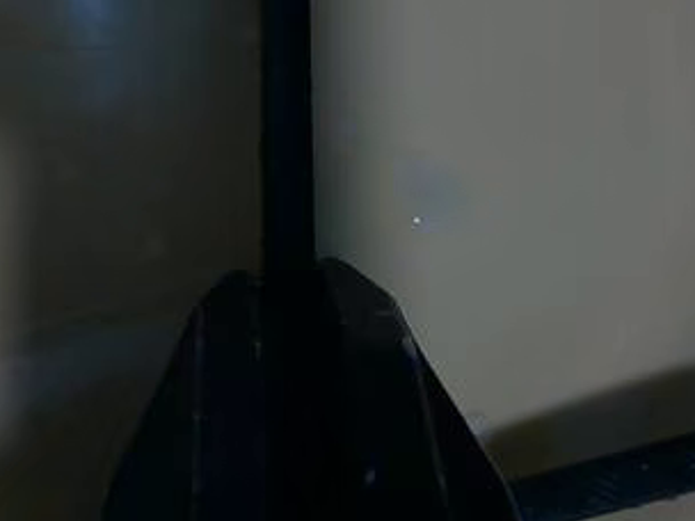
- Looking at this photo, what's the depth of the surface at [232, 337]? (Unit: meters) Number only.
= 0.086
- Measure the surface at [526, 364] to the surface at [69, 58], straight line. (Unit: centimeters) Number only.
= 6.8
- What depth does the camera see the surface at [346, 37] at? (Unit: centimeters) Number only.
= 11.7
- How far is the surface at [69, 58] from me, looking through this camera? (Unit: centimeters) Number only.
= 11.2
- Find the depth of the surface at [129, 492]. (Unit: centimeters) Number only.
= 7.5
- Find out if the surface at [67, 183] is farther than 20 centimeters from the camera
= no
